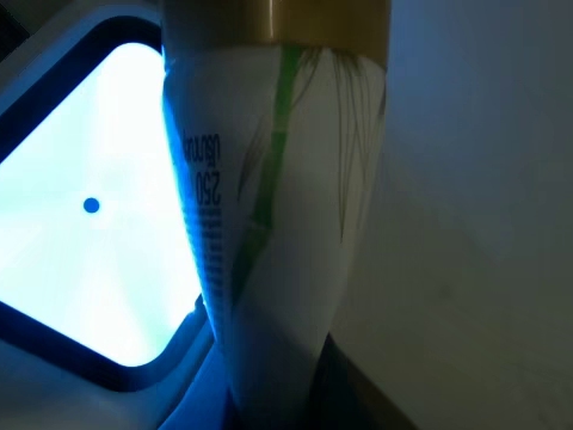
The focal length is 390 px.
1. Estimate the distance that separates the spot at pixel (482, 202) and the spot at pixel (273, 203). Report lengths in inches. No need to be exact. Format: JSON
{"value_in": 6}
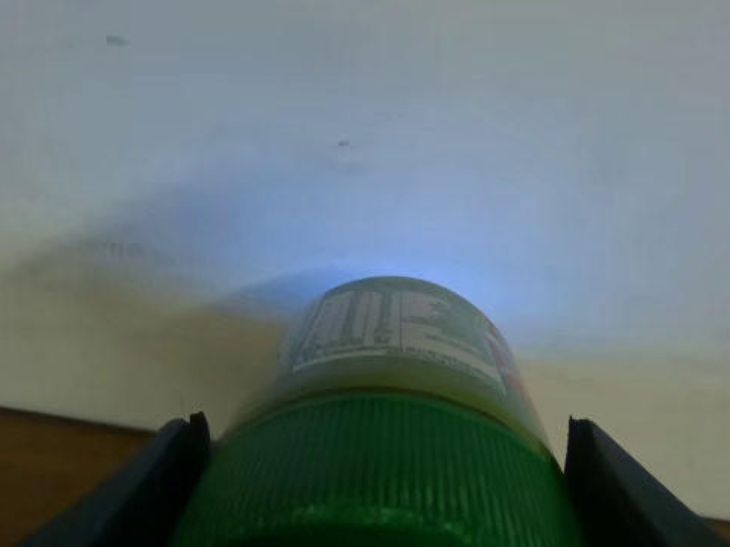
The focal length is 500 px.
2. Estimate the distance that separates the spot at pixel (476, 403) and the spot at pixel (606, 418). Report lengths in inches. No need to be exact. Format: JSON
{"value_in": 7}
